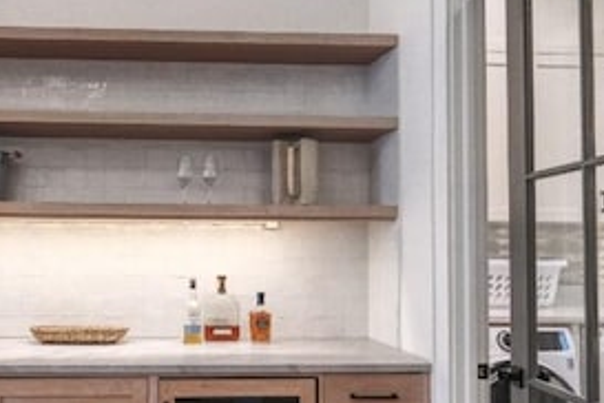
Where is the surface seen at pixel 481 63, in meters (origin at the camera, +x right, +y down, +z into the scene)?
(0.56, -0.45, 2.57)

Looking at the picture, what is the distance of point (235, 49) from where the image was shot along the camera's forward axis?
292 cm

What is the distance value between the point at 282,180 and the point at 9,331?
1.30 meters

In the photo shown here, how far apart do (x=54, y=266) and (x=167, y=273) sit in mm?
482

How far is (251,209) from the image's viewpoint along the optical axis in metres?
2.81

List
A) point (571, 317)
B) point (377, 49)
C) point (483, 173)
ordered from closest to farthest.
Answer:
point (571, 317), point (483, 173), point (377, 49)

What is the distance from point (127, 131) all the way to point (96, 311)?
77cm

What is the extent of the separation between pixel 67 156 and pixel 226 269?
0.84m

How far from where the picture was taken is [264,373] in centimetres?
249

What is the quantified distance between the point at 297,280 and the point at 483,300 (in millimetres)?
917

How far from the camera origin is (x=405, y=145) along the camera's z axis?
289 centimetres

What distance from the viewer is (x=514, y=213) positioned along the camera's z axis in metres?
2.40

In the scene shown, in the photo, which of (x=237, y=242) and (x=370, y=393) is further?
(x=237, y=242)

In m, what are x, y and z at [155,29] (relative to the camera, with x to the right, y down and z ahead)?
(-0.61, -0.71, 2.98)

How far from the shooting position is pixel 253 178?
10.4 feet

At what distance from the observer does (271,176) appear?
3140 mm

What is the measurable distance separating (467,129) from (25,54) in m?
1.72

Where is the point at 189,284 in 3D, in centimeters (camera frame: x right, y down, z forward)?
(-49, 35, 308)

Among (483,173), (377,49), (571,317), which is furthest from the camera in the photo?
(377,49)

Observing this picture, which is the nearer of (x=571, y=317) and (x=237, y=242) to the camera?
(x=571, y=317)

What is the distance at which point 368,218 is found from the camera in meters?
2.90

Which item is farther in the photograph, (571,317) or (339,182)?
(339,182)

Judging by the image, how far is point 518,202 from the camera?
93.7 inches
